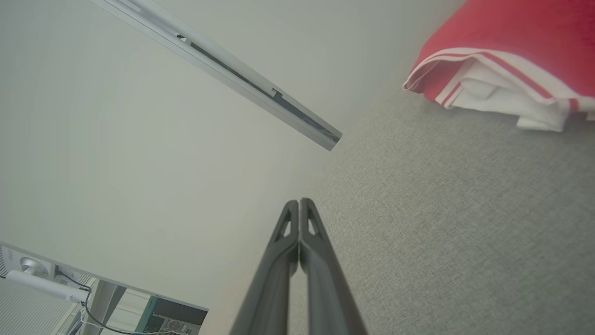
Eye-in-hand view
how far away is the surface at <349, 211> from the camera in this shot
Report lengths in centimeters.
~26.3 cm
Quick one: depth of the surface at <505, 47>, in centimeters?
~15.4 cm
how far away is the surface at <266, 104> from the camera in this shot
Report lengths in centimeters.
~65.7 cm
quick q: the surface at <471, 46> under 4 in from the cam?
no
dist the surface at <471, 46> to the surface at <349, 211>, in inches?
~7.2 in
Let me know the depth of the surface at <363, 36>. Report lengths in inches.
~23.4 in
